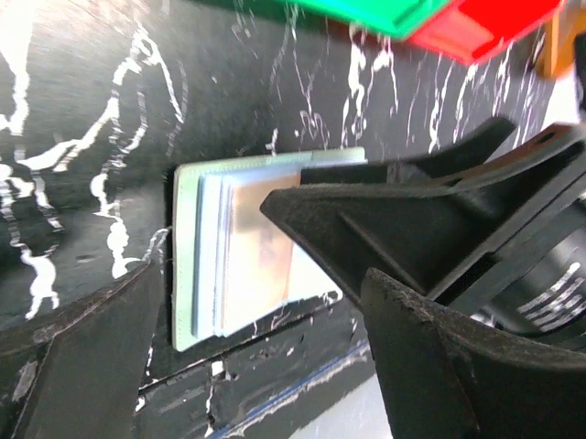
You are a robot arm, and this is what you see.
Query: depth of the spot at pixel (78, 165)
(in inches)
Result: 6
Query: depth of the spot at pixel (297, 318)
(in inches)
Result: 12
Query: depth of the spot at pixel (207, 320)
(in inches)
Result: 9
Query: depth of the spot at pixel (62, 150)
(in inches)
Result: 6
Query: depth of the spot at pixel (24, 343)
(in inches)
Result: 3
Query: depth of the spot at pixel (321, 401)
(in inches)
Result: 15
